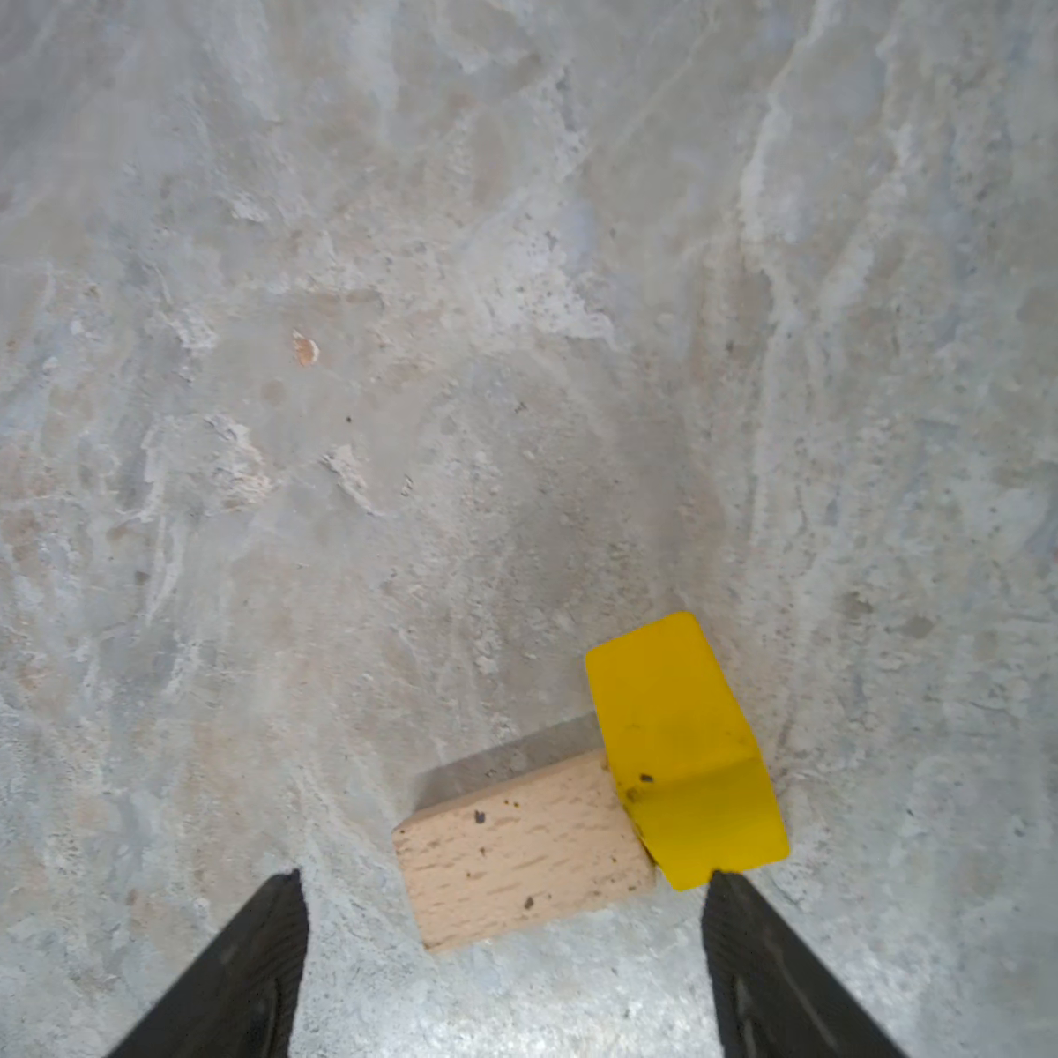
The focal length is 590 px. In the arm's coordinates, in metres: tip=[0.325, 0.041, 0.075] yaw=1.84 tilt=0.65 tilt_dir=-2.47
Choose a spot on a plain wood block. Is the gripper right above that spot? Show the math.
Plain wood block: at (523, 853)
Going straight down, the gripper lands at: (553, 825)
Gap right in the picture ≈ -0.008 m
Gap up in the picture ≈ -0.006 m
Picture right, in the arm's axes = (cos(yaw), sin(yaw)) = (cos(1.84), sin(1.84)) = (-0.266, 0.964)
Picture up, in the arm's axes = (-sin(yaw), cos(yaw)) = (-0.964, -0.266)
Move = gap right × picture right + gap up × picture up = -0.008 × (-0.266, 0.964) + (-0.006) × (-0.964, -0.266) = (0.008, -0.006) m
Goal = tip + move = (0.325, 0.041) + (0.008, -0.006) = (0.333, 0.035) m
Distance to move = √(0.008² + (-0.006)²) = 0.010 m
Lined up (within 0.02 m)? 0.010 < 0.02, so yes
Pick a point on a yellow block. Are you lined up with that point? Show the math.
Yellow block: at (693, 784)
Going straight down, the gripper lands at: (553, 825)
Gap right in the picture ≈ 0.032 m
Gap up in the picture ≈ 0.013 m
Picture right, in the arm's axes = (cos(yaw), sin(yaw)) = (cos(1.84), sin(1.84)) = (-0.266, 0.964)
Picture up, in the arm's axes = (-sin(yaw), cos(yaw)) = (-0.964, -0.266)
Move = gap right × picture right + gap up × picture up = 0.032 × (-0.266, 0.964) + 0.013 × (-0.964, -0.266) = (-0.021, 0.027) m
Goal = tip + move = (0.325, 0.041) + (-0.021, 0.027) = (0.304, 0.068) m
Distance to move = √((-0.021)² + 0.027²) = 0.034 m
Lined up (within 0.02 m)? 0.034 ≥ 0.02, so no
